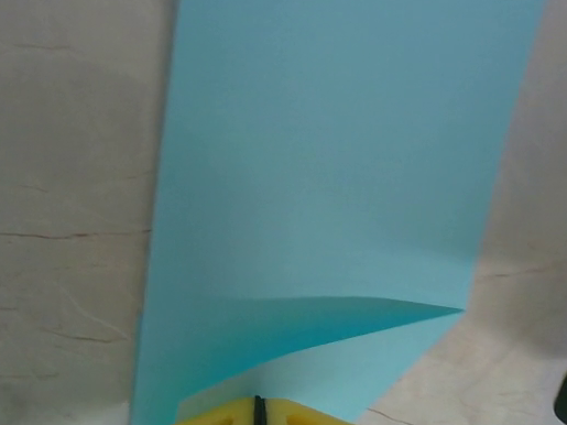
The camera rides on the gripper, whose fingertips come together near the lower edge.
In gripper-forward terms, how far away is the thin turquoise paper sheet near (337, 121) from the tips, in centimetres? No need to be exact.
4
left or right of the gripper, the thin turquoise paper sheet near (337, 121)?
right
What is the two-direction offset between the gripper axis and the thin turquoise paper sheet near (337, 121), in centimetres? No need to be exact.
right by 2 / up by 6
